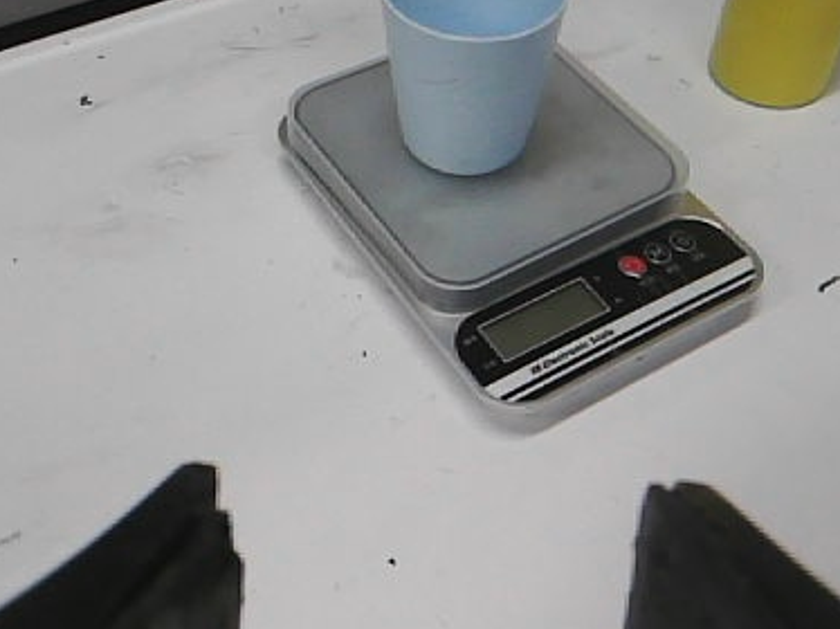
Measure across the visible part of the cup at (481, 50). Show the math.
Real span ≈ 6.4 cm
Edges: (389, 50), (553, 50)
Span in the image = 553 − 389 = 164 px
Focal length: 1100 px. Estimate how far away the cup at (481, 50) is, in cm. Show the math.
Depth = focal length × real span / span in the image = 1100 × 6.4 / 164 = 42.9 cm
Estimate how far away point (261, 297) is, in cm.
47.9
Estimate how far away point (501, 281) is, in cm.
44.6
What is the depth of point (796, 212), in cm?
52.8
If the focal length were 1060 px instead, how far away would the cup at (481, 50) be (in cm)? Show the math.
Depth = focal length × real span / span in the image = 1060 × 6.4 / 164 = 41.4 cm
